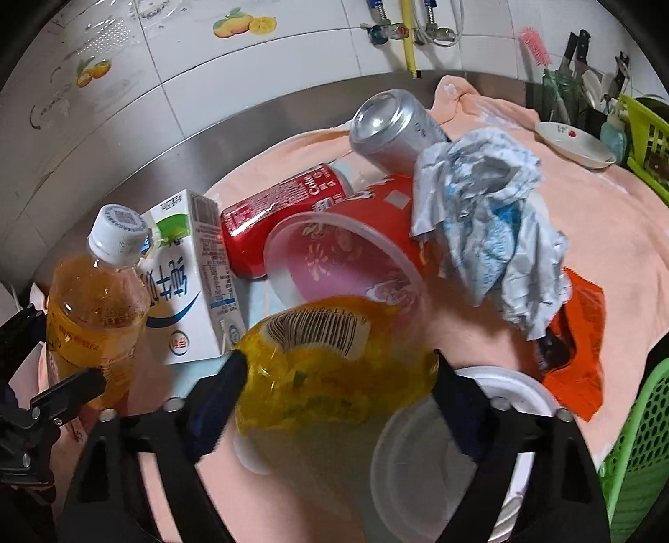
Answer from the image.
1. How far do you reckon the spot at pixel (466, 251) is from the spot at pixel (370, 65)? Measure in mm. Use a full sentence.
The straight-line distance between the spot at pixel (466, 251) and the spot at pixel (370, 65) is 479 mm.
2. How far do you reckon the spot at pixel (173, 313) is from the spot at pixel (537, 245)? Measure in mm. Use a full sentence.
The straight-line distance between the spot at pixel (173, 313) and the spot at pixel (537, 245) is 189 mm.
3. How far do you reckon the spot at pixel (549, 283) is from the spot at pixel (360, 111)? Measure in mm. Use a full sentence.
The straight-line distance between the spot at pixel (549, 283) and the spot at pixel (360, 111) is 179 mm.
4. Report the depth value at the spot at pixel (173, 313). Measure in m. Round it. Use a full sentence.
From the viewpoint of this photo, the spot at pixel (173, 313) is 0.14 m away.
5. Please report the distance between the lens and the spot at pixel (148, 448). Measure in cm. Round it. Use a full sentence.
The distance from the camera to the spot at pixel (148, 448) is 5 cm.
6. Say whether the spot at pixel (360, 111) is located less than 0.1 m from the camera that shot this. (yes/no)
No.
